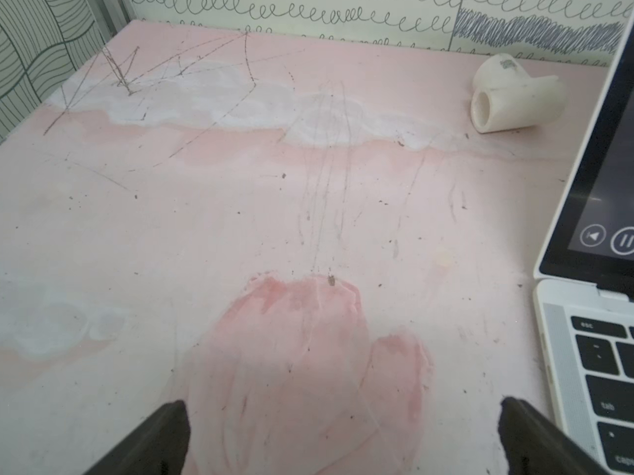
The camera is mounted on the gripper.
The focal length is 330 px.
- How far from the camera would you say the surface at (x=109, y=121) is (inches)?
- 10.9 inches
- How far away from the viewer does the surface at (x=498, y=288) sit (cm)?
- 18.1 centimeters
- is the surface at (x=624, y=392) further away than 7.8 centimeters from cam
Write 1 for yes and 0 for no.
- 1
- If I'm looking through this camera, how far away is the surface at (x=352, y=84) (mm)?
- 305 millimeters
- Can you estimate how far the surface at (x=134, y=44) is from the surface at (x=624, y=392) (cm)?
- 45.9 centimeters
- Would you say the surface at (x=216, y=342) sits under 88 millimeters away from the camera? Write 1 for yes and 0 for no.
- 0
